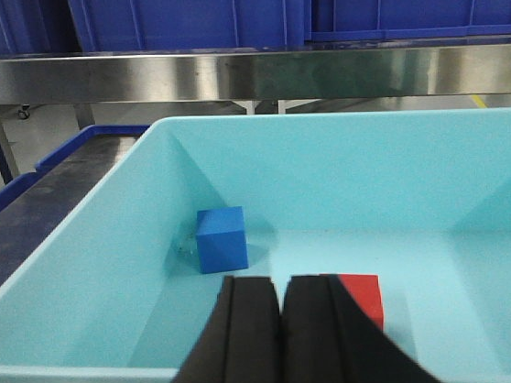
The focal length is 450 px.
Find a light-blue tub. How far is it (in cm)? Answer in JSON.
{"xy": [86, 252], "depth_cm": 22.9}
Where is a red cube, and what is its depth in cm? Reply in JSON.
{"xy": [366, 296], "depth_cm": 25.0}
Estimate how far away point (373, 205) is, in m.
0.362
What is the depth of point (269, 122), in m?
0.340
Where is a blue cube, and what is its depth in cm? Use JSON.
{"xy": [222, 239], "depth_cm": 31.8}
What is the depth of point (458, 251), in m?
0.338
